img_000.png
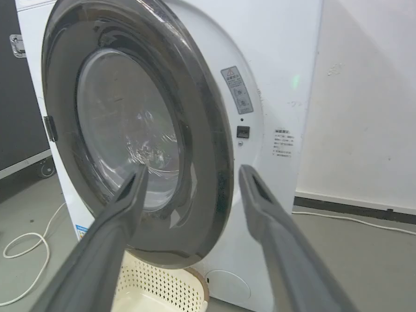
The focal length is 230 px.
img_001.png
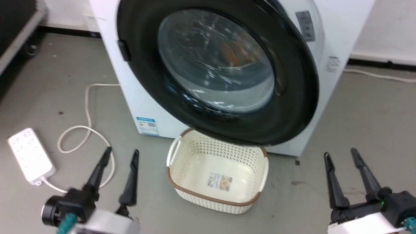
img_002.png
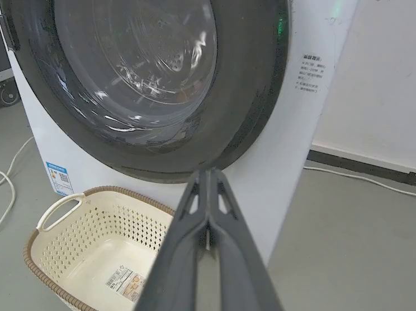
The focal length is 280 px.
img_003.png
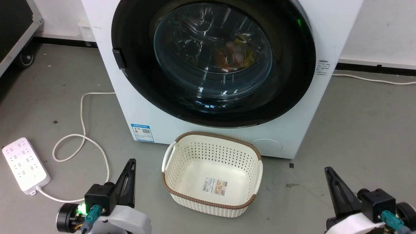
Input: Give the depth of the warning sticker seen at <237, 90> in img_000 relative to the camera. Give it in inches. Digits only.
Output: 15.4
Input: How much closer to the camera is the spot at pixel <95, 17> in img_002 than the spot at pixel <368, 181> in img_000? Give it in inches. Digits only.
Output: 16.3
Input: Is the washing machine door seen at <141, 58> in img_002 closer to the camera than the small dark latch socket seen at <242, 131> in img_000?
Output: No.
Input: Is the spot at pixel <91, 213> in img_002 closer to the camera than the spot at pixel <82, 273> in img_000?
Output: No.
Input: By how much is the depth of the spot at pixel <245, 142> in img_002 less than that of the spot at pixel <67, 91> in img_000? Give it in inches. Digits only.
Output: 2.8
